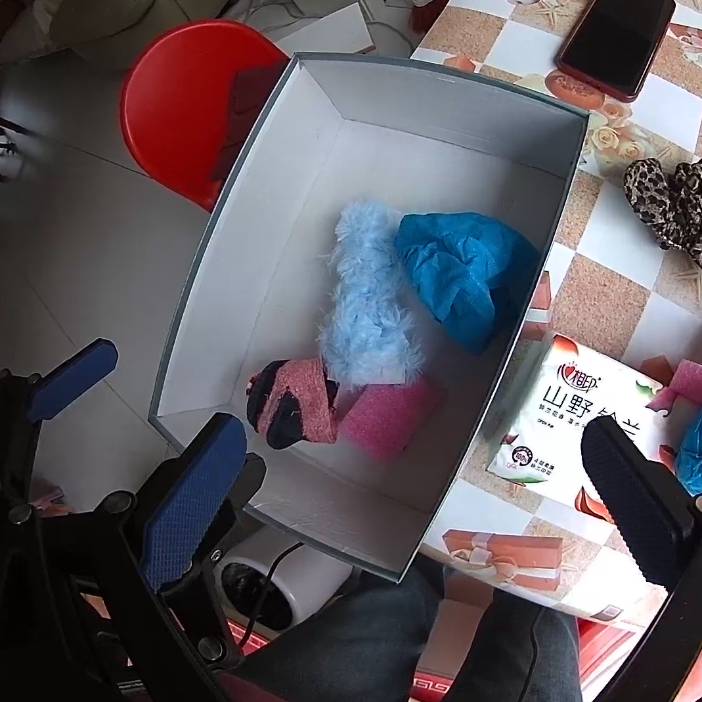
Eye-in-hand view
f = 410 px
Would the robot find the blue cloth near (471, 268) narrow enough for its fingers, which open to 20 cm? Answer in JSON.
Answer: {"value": true}
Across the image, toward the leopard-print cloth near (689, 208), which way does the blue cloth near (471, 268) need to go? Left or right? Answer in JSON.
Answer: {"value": "right"}
